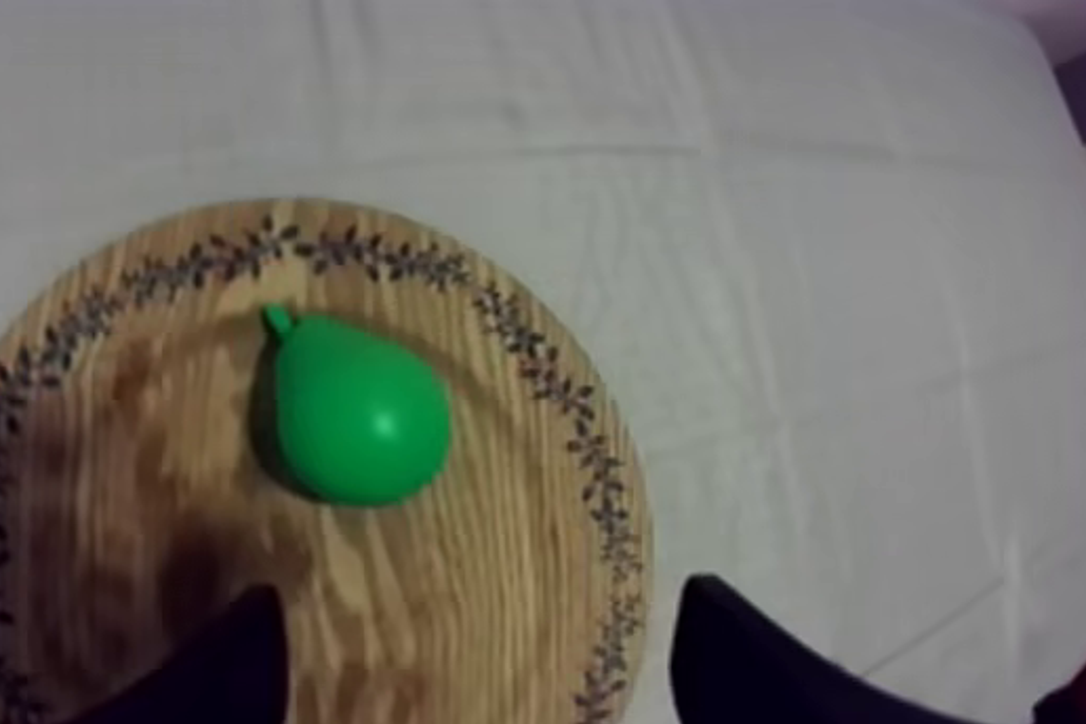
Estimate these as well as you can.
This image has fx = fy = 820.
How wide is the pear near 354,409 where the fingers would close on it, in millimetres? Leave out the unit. 85
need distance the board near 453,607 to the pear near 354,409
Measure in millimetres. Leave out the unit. 104
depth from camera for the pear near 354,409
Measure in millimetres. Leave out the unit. 313
